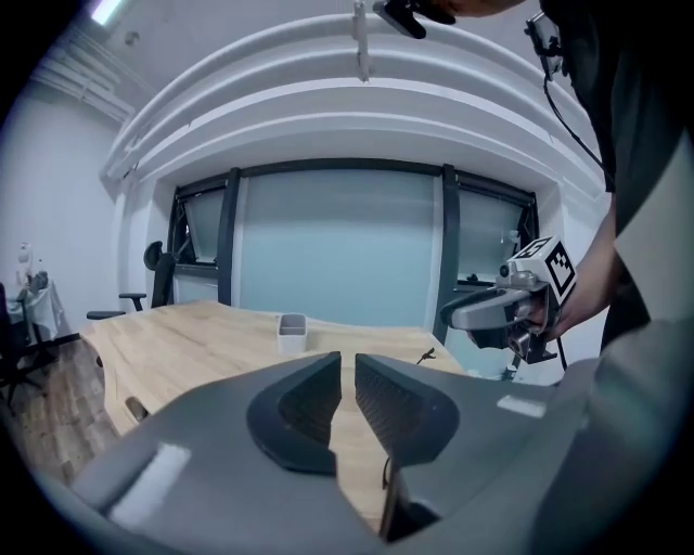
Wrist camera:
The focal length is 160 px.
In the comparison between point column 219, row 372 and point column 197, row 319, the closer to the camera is point column 219, row 372.
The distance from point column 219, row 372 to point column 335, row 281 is 92.8 centimeters.
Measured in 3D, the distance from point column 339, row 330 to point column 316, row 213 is 88.1 centimeters.
